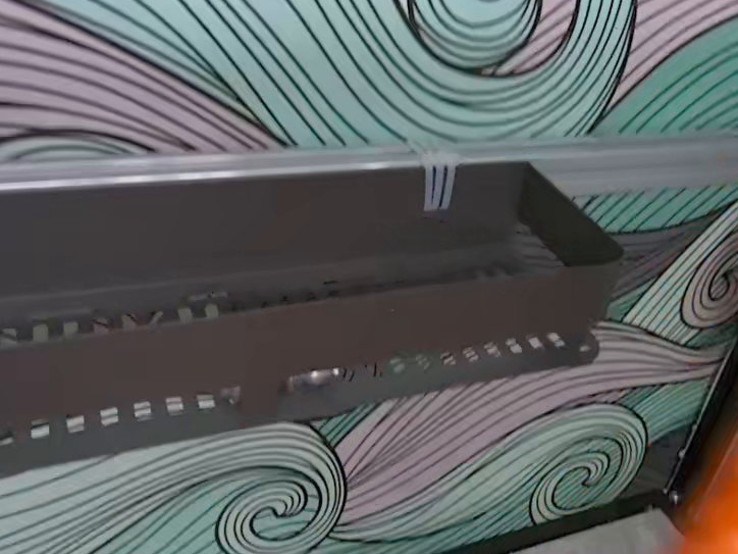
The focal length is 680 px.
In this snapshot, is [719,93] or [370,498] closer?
[719,93]

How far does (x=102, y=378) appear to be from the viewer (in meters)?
0.287

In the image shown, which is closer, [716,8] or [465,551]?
[716,8]

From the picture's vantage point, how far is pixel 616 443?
2.331ft

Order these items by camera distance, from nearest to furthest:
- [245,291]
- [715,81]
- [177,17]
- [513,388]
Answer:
[177,17] → [245,291] → [715,81] → [513,388]

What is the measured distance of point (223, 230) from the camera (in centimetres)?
41.3

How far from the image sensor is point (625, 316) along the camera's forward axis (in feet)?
2.032

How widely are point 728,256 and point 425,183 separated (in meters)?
0.355

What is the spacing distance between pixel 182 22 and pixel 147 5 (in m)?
0.019

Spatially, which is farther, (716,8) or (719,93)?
(719,93)

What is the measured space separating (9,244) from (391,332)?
20.5 centimetres

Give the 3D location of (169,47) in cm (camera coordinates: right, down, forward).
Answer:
(-10.4, -11.1, 40.0)

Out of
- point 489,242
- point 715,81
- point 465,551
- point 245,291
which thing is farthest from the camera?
point 465,551

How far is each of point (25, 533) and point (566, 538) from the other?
19.77 inches

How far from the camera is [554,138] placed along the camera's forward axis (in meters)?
0.491

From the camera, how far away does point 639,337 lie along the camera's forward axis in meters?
0.641

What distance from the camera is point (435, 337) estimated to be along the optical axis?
33.7cm

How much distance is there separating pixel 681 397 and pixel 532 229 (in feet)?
1.222

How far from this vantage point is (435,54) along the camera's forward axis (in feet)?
1.463

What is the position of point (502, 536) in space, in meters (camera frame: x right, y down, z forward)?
(0.145, 0.264, 0.700)

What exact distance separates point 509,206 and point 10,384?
31.4cm

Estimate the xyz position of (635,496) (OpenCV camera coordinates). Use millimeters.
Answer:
(317, 244, 759)

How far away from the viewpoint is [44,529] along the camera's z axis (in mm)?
520
